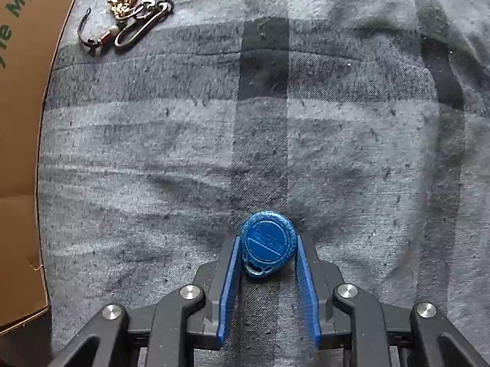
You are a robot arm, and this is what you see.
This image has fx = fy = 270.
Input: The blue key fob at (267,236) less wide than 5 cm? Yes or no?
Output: Yes
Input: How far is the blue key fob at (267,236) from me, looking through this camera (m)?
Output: 0.114 m
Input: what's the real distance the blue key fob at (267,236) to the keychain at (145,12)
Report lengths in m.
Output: 0.168 m
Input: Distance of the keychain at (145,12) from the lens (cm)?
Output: 14.6 cm
